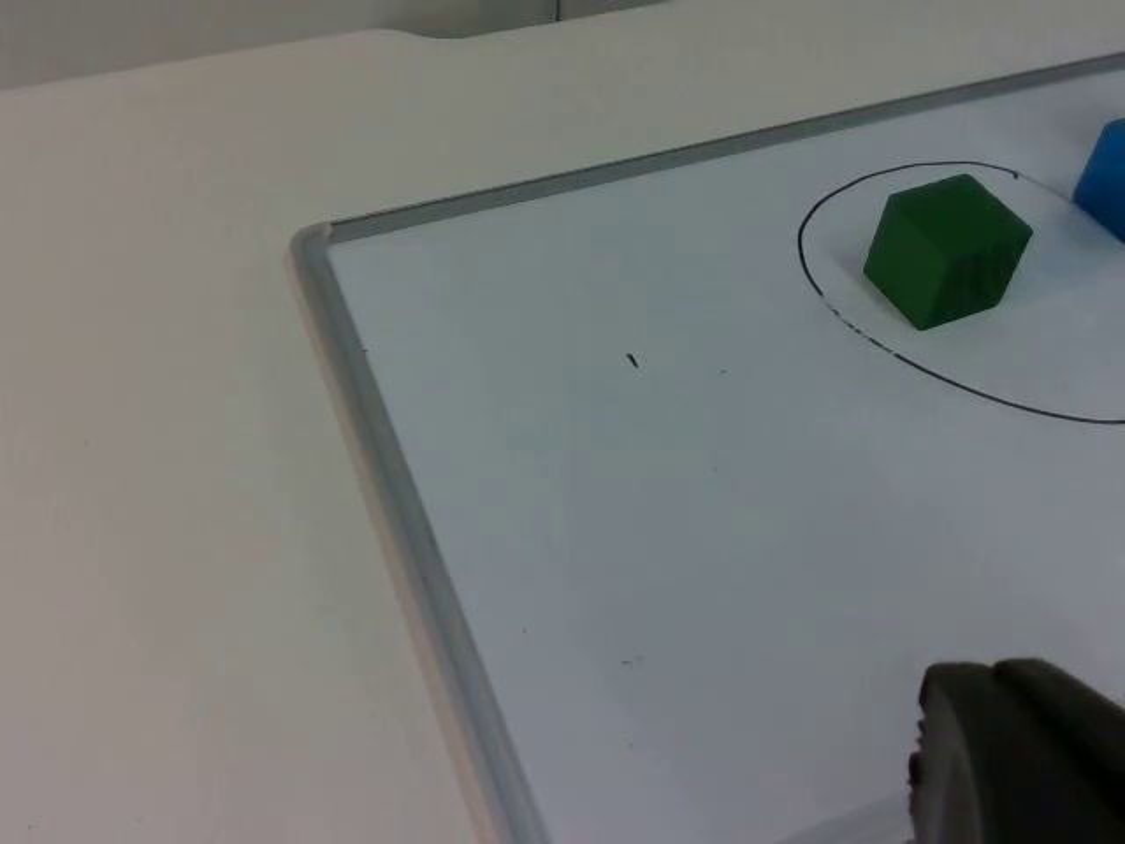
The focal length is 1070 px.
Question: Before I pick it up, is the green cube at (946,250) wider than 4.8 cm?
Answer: yes

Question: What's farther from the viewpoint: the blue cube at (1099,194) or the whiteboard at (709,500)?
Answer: blue cube

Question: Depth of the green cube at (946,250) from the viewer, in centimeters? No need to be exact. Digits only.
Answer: 51

